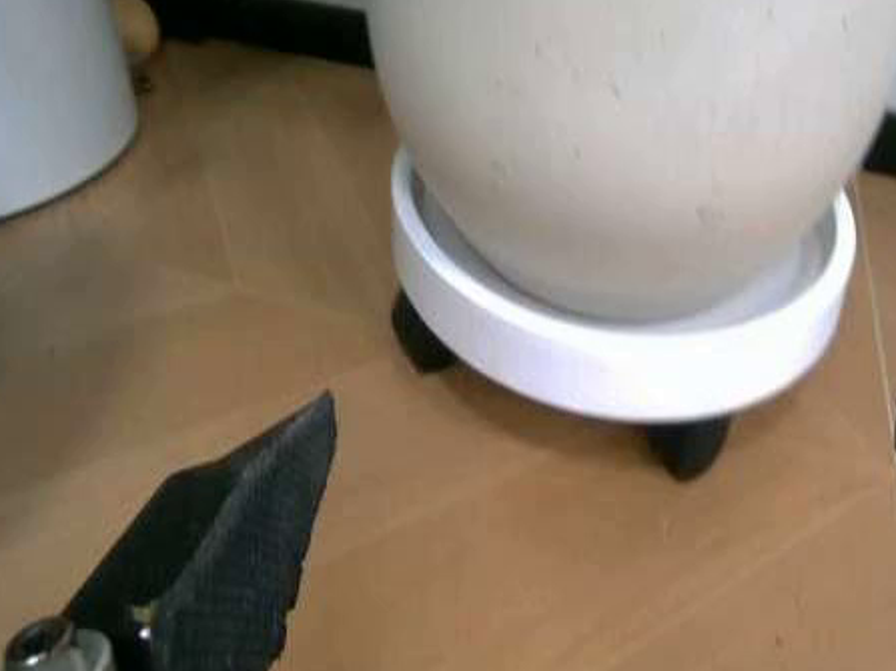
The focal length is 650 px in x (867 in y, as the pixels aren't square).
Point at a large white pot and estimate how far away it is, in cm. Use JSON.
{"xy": [634, 105], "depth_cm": 34.8}
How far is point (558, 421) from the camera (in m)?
0.545
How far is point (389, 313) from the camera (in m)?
0.618
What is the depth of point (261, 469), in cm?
9.5
